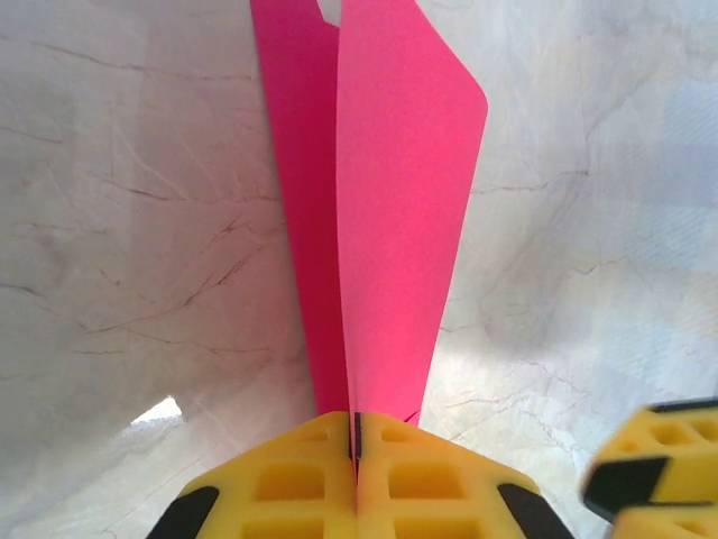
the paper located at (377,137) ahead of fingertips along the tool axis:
5.6 cm
